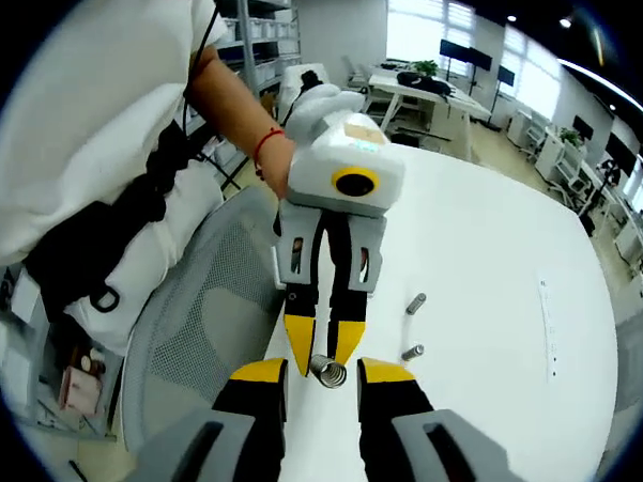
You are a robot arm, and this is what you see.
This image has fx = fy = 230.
Which is farther out, the point at [454, 215] or the point at [364, 155]?
point at [454, 215]

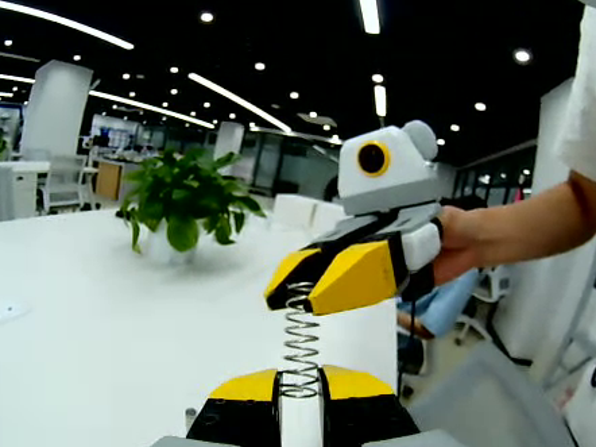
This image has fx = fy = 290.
Which is farther out, the point at [394, 326] or the point at [499, 158]?
point at [499, 158]

